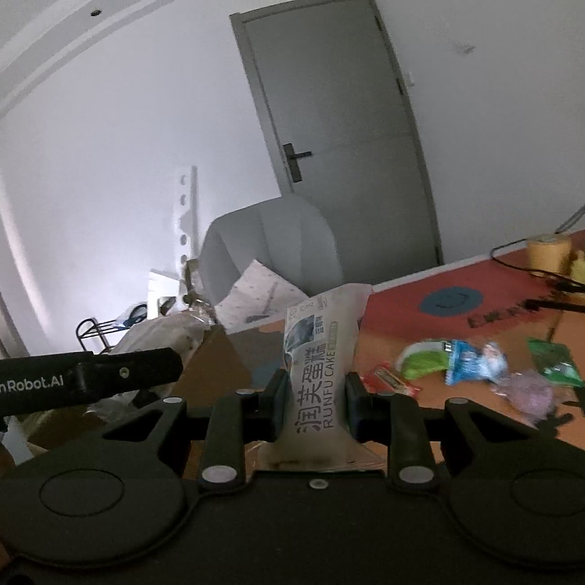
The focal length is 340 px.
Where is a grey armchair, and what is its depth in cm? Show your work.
Position in the image: (285, 232)
Opposite edges: (199, 270), (334, 237)
Size in pixels = √((334 − 199)² + (270 − 237)²) = 139 px
Physical size ≈ 46.2 cm
Distance from the camera = focal length × physical size / size in pixels = 340 × 46.2 / 139 = 113.0 cm
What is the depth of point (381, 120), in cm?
176.9
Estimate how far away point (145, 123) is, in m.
1.662
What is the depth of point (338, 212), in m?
1.954
